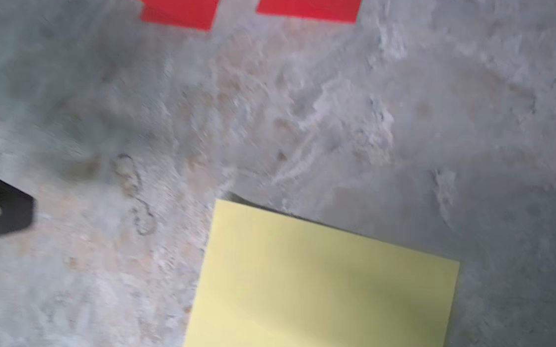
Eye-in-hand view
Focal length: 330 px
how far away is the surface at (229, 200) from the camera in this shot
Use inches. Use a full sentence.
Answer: The surface at (229, 200) has a depth from the camera of 7.1 inches.
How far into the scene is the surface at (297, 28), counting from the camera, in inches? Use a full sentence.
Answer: In this image, the depth of the surface at (297, 28) is roughly 7.6 inches.
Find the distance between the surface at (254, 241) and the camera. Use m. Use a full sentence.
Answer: The range from the camera to the surface at (254, 241) is 0.171 metres.
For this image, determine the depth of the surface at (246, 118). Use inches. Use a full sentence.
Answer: The depth of the surface at (246, 118) is 7.4 inches.
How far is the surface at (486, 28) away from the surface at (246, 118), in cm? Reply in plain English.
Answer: Straight-line distance, the surface at (486, 28) to the surface at (246, 118): 12.0 centimetres.
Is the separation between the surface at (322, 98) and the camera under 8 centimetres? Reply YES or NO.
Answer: NO
